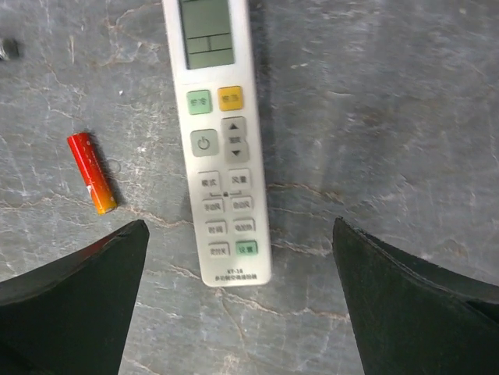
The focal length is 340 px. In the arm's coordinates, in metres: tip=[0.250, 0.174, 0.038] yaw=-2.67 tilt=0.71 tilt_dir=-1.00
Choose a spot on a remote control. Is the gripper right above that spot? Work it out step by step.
Remote control: at (207, 23)
Where the gripper would land: (240, 221)
Gap right in the picture ≈ -0.013 m
Gap up in the picture ≈ 0.087 m
Picture right, in the arm's axes = (cos(yaw), sin(yaw)) = (cos(-2.67), sin(-2.67)) = (-0.891, -0.454)
Picture up, in the arm's axes = (-sin(yaw), cos(yaw)) = (0.454, -0.891)
Move = gap right × picture right + gap up × picture up = -0.013 × (-0.891, -0.454) + 0.087 × (0.454, -0.891) = (0.051, -0.072) m
Goal = tip + move = (0.250, 0.174) + (0.051, -0.072) = (0.301, 0.102) m
Distance to move = √(0.051² + (-0.072)²) = 0.088 m
Lined up (within 0.02 m)? 0.088 ≥ 0.02, so no
